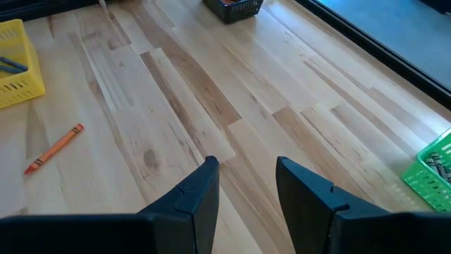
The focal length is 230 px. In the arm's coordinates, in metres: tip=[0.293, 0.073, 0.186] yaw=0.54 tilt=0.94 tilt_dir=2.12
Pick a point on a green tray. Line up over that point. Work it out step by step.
Green tray: pixel (421, 178)
Spot straight below the gripper: (240, 233)
Gap right in the image: about 0.234 m
Gap up in the image: about 0.061 m
Image right, in the arm's axes = (cos(yaw), sin(yaw)) = (cos(0.54), sin(0.54)) = (0.858, 0.514)
Image up, in the arm's axes = (-sin(yaw), cos(yaw)) = (-0.514, 0.858)
Move = gap right * image right + gap up * image up = 0.234 * (0.858, 0.514) + 0.061 * (-0.514, 0.858) = (0.169, 0.173) m
New position = tip + move = (0.293, 0.073) + (0.169, 0.173) = (0.462, 0.246) m
Length of the move = sqrt(0.169^2 + 0.173^2) = 0.242 m
Lined up before the move (within 0.02 m)? 0.242 >= 0.02, so no
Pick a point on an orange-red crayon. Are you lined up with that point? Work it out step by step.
Orange-red crayon: pixel (38, 162)
Spot straight below the gripper: (240, 233)
Gap right in the image: about -0.278 m
Gap up in the image: about 0.084 m
Image right, in the arm's axes = (cos(yaw), sin(yaw)) = (cos(0.54), sin(0.54)) = (0.858, 0.514)
Image up, in the arm's axes = (-sin(yaw), cos(yaw)) = (-0.514, 0.858)
Move = gap right * image right + gap up * image up = -0.278 * (0.858, 0.514) + 0.084 * (-0.514, 0.858) = (-0.282, -0.071) m
New position = tip + move = (0.293, 0.073) + (-0.282, -0.071) = (0.011, 0.002) m
Length of the move = sqrt((-0.282)^2 + (-0.071)^2) = 0.291 m
Lined up (within 0.02 m)? 0.291 >= 0.02, so no
